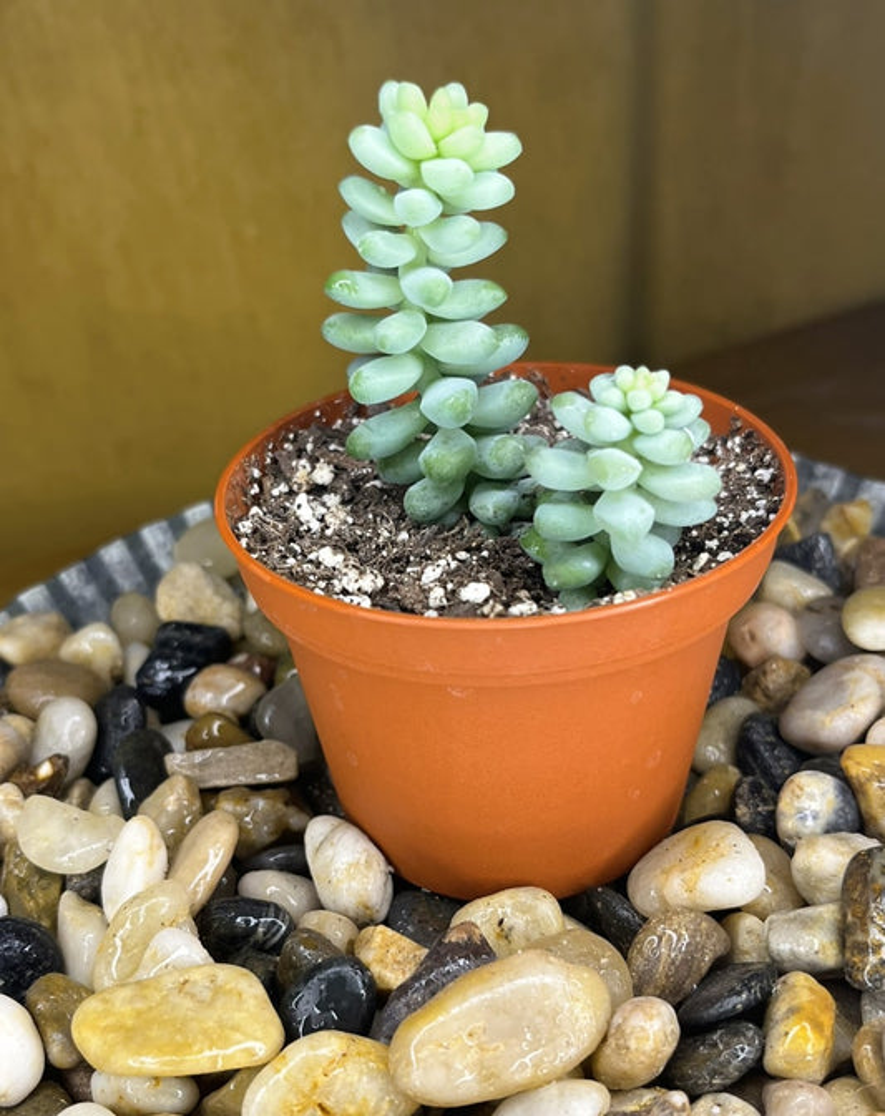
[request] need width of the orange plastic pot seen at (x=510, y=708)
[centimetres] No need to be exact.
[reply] Approximately 8 cm
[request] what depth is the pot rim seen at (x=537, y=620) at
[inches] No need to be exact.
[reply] Approximately 11 in
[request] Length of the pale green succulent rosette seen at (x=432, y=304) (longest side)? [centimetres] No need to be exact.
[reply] Approximately 7 cm
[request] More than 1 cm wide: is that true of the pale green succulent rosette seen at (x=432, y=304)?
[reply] Yes
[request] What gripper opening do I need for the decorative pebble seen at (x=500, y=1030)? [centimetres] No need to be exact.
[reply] Approximately 2 cm
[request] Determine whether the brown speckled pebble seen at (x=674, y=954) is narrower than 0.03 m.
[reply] Yes
